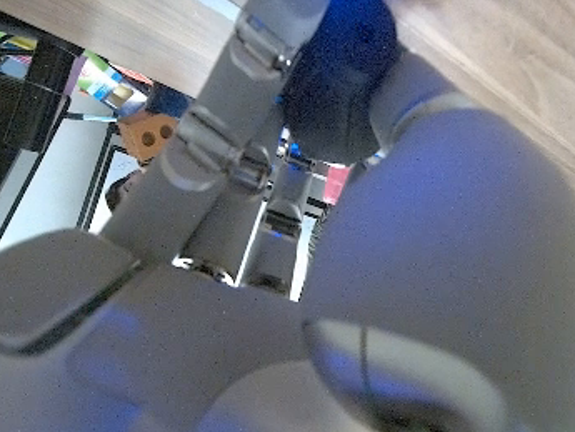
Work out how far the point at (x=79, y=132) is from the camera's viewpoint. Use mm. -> ~2016 mm.
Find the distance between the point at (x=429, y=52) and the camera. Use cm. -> ~12.7 cm.
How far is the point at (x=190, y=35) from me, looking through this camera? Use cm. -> ~20.3 cm.
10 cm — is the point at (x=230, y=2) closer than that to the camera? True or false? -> False.
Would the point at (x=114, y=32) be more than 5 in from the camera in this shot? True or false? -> True.
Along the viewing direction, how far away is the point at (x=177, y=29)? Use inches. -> ~8.0 in.
